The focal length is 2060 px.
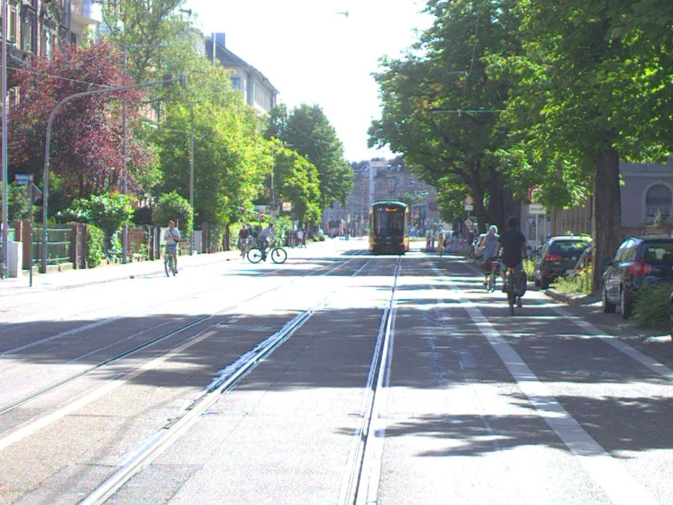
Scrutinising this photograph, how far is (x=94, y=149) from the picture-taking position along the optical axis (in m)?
78.5

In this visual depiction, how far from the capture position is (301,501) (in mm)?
11375

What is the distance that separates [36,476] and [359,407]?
5.39 m

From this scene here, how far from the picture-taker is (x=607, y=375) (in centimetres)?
2229

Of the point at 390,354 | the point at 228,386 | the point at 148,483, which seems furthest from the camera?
the point at 390,354

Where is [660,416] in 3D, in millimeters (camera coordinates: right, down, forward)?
(2777, 1398, 17660)

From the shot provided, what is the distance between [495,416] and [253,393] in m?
2.97

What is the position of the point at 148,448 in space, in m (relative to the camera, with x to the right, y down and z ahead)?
(-1.30, 1.35, 14.27)

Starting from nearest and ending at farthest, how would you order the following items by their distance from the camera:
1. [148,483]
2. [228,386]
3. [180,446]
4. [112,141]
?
[148,483], [180,446], [228,386], [112,141]

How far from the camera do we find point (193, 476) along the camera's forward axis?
12.6 meters

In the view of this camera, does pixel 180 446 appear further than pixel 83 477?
Yes

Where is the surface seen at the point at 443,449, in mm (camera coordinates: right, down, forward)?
(747, 1364, 14358)

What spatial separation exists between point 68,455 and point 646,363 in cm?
1233

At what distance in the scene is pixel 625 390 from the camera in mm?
20525

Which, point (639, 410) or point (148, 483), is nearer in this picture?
point (148, 483)

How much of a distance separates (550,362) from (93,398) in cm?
781

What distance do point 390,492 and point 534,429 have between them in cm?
426

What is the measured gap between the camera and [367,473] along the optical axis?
13.0 m

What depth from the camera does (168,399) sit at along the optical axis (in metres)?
18.0

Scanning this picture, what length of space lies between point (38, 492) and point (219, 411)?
5.35m

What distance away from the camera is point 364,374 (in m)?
21.0

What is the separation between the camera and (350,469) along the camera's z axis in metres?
12.8

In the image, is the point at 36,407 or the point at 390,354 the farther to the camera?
the point at 390,354
